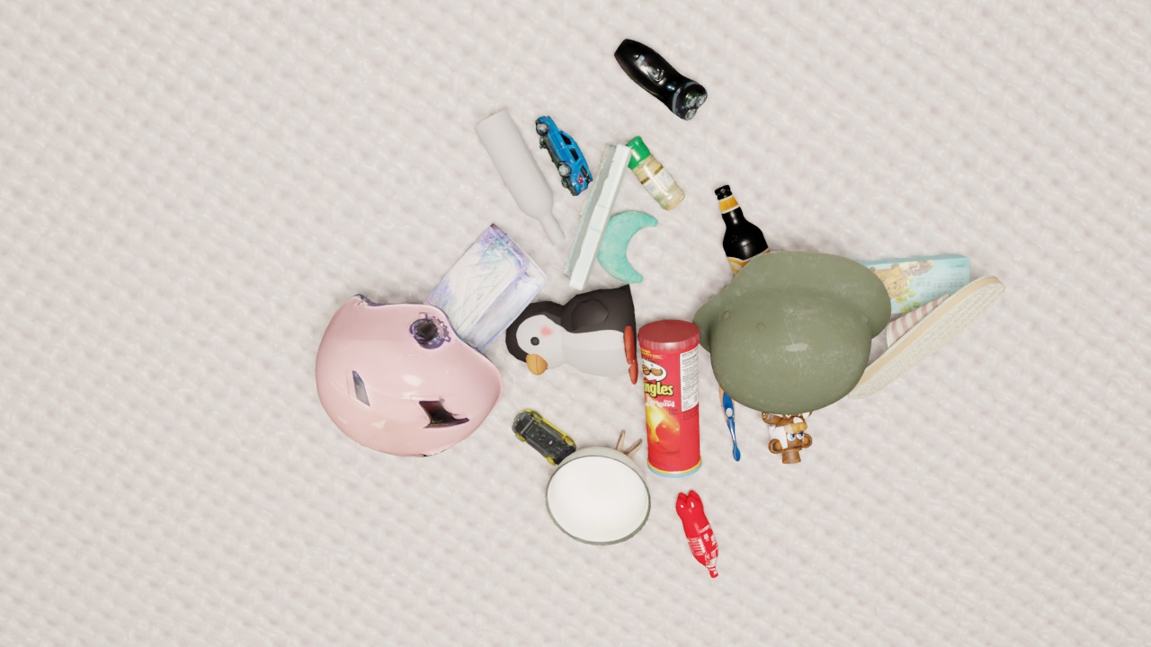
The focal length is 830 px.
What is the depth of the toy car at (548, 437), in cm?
123.1
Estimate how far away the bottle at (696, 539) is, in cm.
125.7
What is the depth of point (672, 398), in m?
1.132
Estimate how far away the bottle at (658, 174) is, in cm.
116.2
